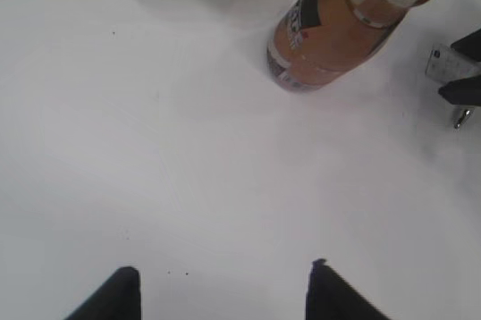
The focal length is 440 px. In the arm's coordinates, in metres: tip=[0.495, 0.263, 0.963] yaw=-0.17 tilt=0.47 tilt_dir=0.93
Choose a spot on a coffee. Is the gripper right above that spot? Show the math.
Coffee: pixel (333, 31)
Where the gripper would land: (159, 240)
Gap right in the picture ≈ 0.086 m
Gap up in the picture ≈ 0.121 m
Picture right, in the arm's axes = (cos(yaw), sin(yaw)) = (cos(-0.17), sin(-0.17)) = (0.986, -0.169)
Picture up, in the arm's axes = (-sin(yaw), cos(yaw)) = (0.169, 0.986)
Move = gap right * picture right + gap up * picture up = 0.086 * (0.986, -0.169) + 0.121 * (0.169, 0.986) = (0.105, 0.105) m
Target = tip + move = (0.495, 0.263) + (0.105, 0.105) = (0.600, 0.368) m
Distance to move = sqrt(0.105^2 + 0.105^2) = 0.148 m
Lined up (within 0.02 m)? 0.148 >= 0.02, so no
